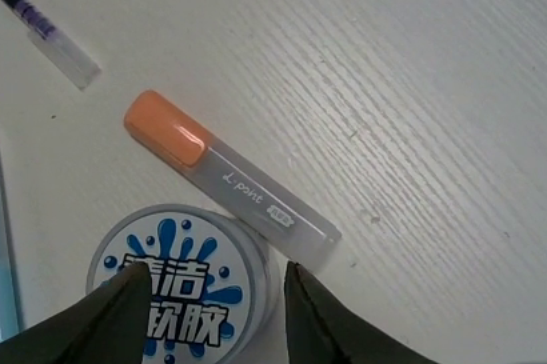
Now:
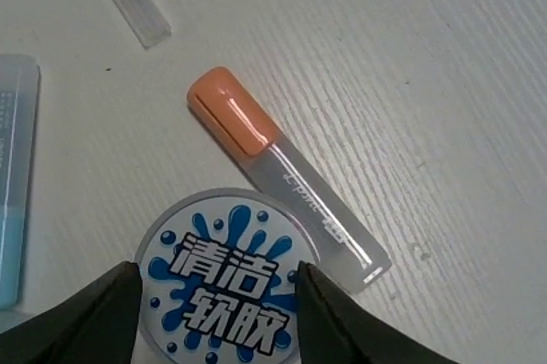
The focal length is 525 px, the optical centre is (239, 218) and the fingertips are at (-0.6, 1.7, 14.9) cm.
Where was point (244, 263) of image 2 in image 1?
[180, 269]
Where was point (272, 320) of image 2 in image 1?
[214, 315]
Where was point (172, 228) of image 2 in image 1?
[112, 253]
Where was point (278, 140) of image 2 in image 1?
[213, 145]
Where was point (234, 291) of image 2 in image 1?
[176, 296]
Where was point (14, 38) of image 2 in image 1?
out of view
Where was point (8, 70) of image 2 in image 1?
out of view
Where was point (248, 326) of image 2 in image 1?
[195, 324]
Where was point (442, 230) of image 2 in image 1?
[385, 191]
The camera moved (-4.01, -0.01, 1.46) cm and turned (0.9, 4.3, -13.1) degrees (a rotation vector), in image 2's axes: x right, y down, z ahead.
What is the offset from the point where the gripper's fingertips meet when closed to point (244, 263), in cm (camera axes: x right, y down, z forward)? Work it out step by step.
Same point in image 1: (180, 269)
Lens distortion: small
Corrected for the turn = (180, 269) rotated by (-0.9, -4.3, 13.1) degrees = (129, 259)
Disparity in x = 129 − 244 = -115 px
Pixels from centre = 129 − 239 = -110 px
Depth = (focal length × move right − pixels from centre × move ahead) ÷ disparity = (525 × (-4.01) − (-110) × 1.46) ÷ (-115) = (-2105.25 − (-160.6)) ÷ (-115) = -1944.65 ÷ (-115) = 16.9 cm
Right of the camera = (x − centre x) × depth ÷ focal length = (244 − 239) × 16.9 ÷ 525 = 0.2 cm
Down from the camera = (y − centre y) × depth ÷ focal length = (263 − 218) × 16.9 ÷ 525 = 1.4 cm
From the fingertips = (right, down, depth) − fingertips = (0.2, 1.4, 16.9) − (-0.6, 1.7, 14.9) = (0.8, -0.3, 2.0) cm
Would closing now pinch that exact spot? maybe
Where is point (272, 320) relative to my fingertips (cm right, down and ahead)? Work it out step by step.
Same point in image 1: (214, 315)
Lens distortion: small
Corrected for the turn = (214, 315) rotated by (-0.9, -4.3, 13.1) degrees = (152, 311)
Disparity in x = 152 − 272 = -120 px
Pixels from centre = 152 − 239 = -87 px
Depth = (focal length × move right − pixels from centre × move ahead) ÷ disparity = (525 × (-4.01) − (-87) × 1.46) ÷ (-120) = (-2105.25 − (-127.02)) ÷ (-120) = -1978.23 ÷ (-120) = 16.5 cm
Right of the camera = (x − centre x) × depth ÷ focal length = (272 − 239) × 16.5 ÷ 525 = 1.0 cm
Down from the camera = (y − centre y) × depth ÷ focal length = (320 − 218) × 16.5 ÷ 525 = 3.2 cm
From the fingertips = (right, down, depth) − fingertips = (1.0, 3.2, 16.5) − (-0.6, 1.7, 14.9) = (1.6, 1.5, 1.6) cm
Would closing now pinch that exact spot? no
